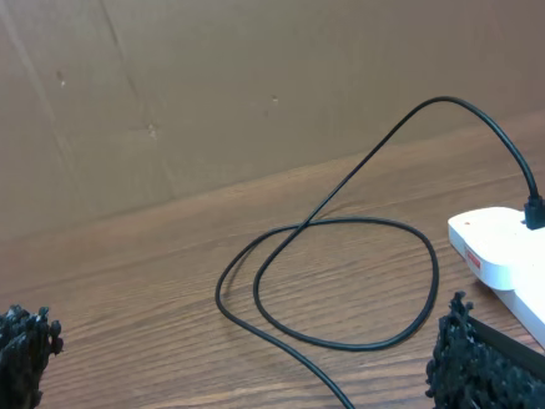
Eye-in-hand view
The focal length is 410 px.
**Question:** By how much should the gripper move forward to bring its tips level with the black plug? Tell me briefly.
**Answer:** Roughly 206 millimeters.

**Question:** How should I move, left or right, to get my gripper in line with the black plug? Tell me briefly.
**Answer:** right

